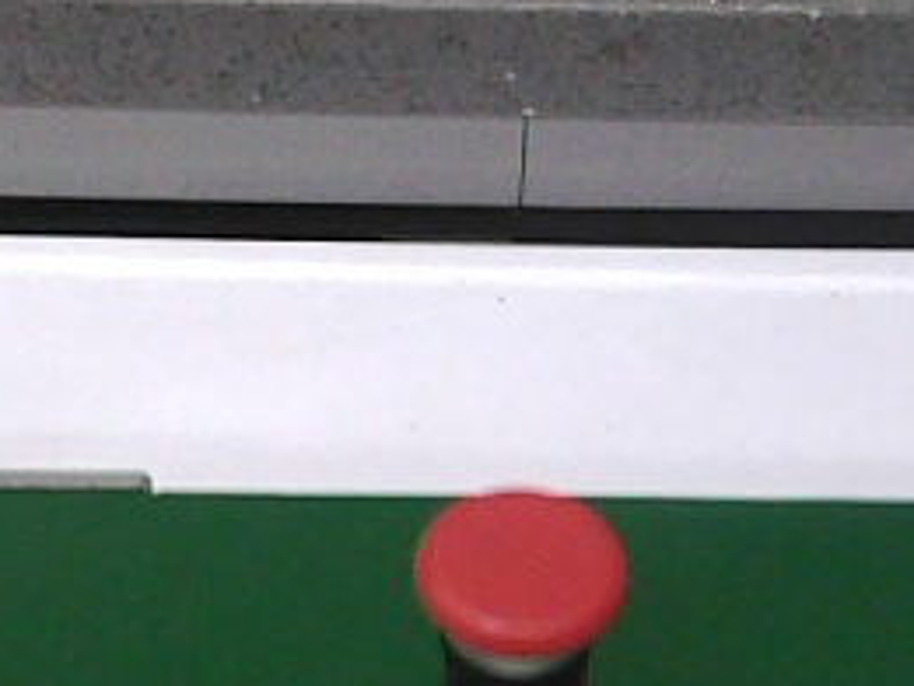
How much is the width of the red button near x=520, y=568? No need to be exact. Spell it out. Four centimetres
